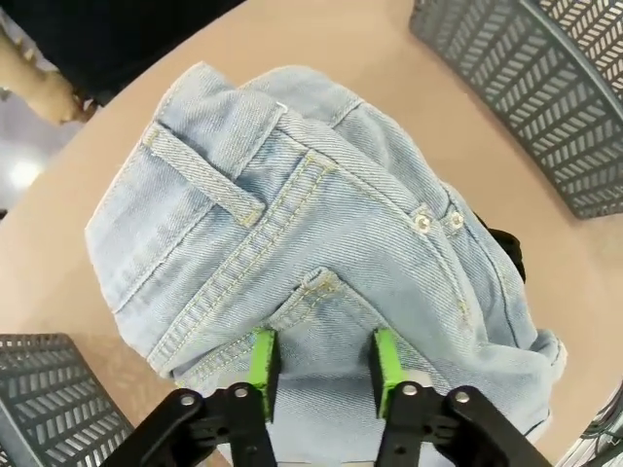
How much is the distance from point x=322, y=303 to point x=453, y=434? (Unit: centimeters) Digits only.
6.7

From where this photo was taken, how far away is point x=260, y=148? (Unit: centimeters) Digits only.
12.4

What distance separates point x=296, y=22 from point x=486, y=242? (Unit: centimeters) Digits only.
28.2

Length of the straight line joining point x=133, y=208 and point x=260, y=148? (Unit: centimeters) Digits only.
5.9

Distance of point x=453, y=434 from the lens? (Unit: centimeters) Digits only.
8.4

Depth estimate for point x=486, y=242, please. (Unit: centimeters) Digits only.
15.4

